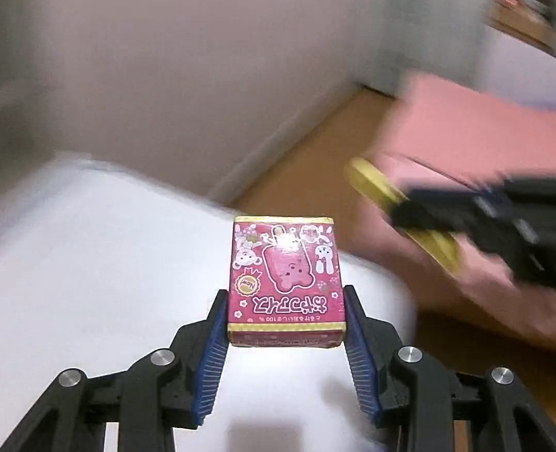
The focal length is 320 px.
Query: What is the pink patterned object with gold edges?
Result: A small decorated box
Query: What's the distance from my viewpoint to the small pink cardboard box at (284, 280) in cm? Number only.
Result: 12.0
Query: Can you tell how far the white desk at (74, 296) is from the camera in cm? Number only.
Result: 23.5
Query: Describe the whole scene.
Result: A black two-fingered gripper has its tips on either side of a small pink patterned box with gold trim, above a white surface. The background is blurred, with a brown floor, a pale wall and something pink on the right. Another dark, out-of-focus object with a yellow part reaches in from the right edge.
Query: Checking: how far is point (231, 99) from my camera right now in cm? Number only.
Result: 104.7
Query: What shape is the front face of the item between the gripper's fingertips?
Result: Roughly square
